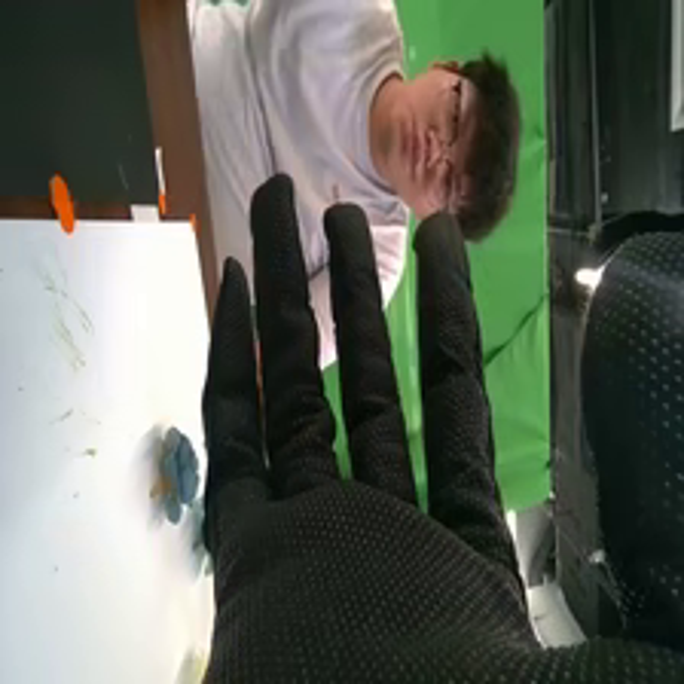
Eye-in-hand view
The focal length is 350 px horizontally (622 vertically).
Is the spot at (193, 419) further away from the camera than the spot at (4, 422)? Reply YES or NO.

YES

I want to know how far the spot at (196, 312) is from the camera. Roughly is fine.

It's roughly 15 inches from the lens.

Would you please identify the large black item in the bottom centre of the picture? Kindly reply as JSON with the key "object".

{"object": "glove"}

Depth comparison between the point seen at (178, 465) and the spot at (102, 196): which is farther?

The point seen at (178, 465) is the farther one.

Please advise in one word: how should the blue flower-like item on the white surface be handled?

Gently

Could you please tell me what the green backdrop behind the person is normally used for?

Replacing backgrounds in video or photos

